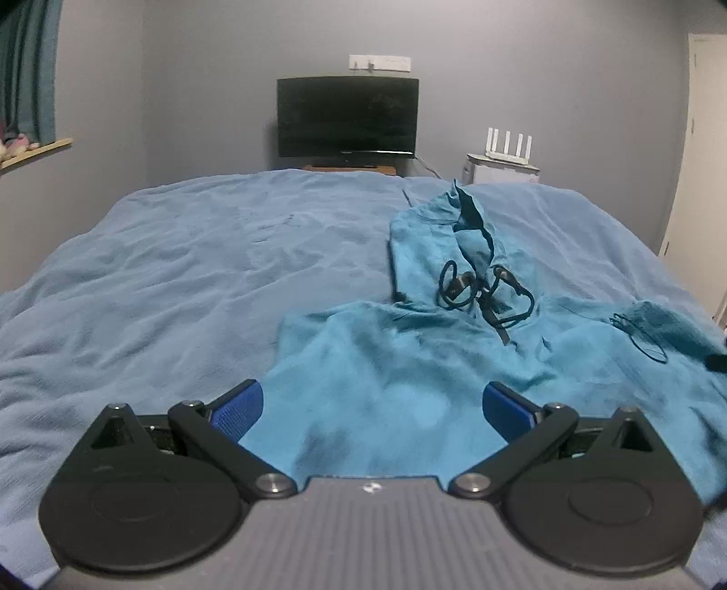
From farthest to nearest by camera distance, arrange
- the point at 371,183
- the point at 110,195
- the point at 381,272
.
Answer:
the point at 110,195, the point at 371,183, the point at 381,272

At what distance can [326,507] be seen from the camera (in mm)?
54

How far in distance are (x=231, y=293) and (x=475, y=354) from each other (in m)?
0.35

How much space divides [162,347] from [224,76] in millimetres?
2025

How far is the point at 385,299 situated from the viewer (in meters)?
0.52

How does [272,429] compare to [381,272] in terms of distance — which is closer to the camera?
[272,429]

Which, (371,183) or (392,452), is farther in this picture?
(371,183)

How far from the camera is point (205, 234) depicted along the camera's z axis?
65.8 cm

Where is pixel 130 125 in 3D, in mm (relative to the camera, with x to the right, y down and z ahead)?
(-1550, -1154, 1559)

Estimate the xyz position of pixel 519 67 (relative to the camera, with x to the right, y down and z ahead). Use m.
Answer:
(0.920, -1.430, 1.526)

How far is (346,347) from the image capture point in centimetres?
35.2

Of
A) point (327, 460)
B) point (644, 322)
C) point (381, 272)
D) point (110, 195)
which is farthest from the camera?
point (110, 195)

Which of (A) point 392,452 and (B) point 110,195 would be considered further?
(B) point 110,195

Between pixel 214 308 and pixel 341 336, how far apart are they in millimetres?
201

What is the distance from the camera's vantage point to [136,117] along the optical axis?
5.214 feet

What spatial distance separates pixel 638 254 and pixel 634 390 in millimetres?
526

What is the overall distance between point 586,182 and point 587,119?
444mm

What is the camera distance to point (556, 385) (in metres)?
0.34

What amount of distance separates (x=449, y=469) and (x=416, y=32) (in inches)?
83.54

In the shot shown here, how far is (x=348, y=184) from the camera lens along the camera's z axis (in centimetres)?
100.4

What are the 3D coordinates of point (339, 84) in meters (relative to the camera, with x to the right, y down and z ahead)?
(-0.156, -1.171, 1.532)

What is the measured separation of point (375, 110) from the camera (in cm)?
163.0

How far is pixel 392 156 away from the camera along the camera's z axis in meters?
1.81
